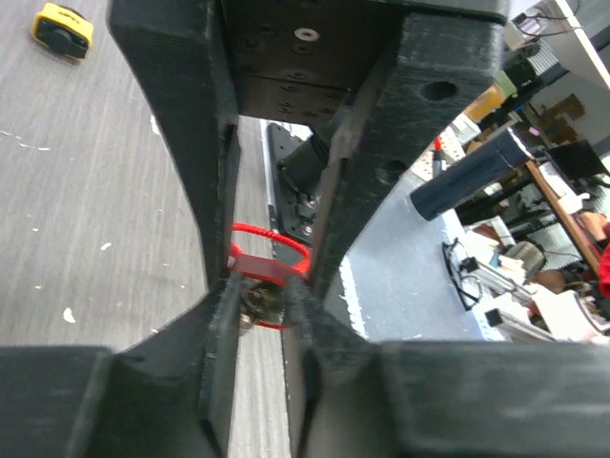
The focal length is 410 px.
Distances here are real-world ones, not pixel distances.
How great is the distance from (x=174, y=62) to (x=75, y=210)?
0.870 feet

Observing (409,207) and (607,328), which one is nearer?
(409,207)

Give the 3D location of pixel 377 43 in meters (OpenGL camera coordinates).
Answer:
(0.017, 0.045, -0.102)

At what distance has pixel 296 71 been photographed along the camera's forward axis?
0.402 feet

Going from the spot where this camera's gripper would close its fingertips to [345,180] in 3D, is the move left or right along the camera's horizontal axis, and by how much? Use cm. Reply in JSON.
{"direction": "right", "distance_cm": 2.9}

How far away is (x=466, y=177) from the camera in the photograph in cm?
76.9

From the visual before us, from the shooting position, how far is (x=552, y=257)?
341.1 centimetres

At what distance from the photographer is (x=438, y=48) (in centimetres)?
8.6

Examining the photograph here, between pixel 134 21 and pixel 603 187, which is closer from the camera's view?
pixel 134 21

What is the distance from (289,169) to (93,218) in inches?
10.41

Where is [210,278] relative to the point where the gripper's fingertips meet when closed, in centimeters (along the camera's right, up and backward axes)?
(-2.1, -0.1, -1.2)

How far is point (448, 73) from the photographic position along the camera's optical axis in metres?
0.088

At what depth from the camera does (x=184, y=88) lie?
0.099m

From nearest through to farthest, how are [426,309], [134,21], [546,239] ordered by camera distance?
1. [134,21]
2. [426,309]
3. [546,239]

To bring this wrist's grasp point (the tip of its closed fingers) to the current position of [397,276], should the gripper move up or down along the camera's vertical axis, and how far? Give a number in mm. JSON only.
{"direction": "down", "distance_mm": 51}

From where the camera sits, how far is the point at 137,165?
0.378 m

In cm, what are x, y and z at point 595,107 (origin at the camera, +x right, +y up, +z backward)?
(252.1, 106.3, -381.6)

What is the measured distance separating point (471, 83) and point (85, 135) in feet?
1.165

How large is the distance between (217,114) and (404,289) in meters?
0.548

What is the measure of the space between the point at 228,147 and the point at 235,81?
26 millimetres

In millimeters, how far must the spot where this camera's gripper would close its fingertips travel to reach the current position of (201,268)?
234

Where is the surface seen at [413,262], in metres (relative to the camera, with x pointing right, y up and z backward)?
(0.173, -0.055, -0.686)

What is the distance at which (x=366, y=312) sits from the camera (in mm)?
515

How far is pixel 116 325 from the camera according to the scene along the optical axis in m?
0.284

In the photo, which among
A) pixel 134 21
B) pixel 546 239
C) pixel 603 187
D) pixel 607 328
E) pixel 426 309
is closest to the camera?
pixel 134 21

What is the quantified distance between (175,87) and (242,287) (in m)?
0.081

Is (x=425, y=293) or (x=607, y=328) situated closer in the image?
(x=425, y=293)
